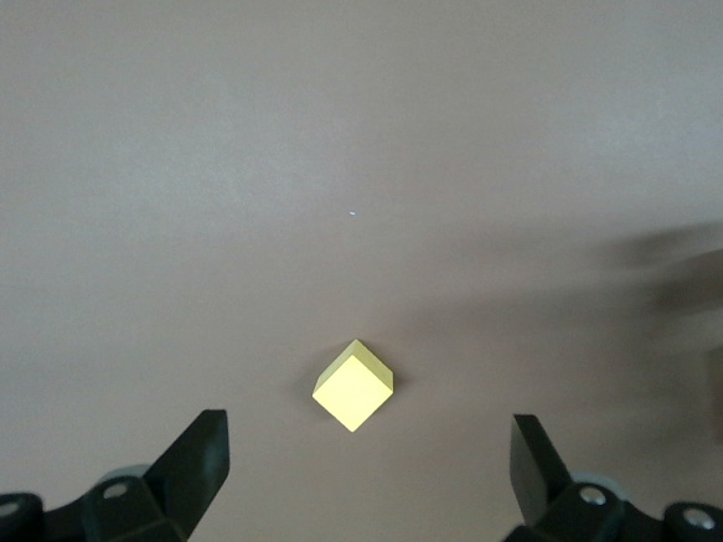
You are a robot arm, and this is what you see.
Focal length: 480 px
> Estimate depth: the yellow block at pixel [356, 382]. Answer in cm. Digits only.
50.7
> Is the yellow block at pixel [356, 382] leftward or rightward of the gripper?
left
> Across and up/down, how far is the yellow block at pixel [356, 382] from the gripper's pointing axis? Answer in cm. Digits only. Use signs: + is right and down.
(-3.7, 10.0)
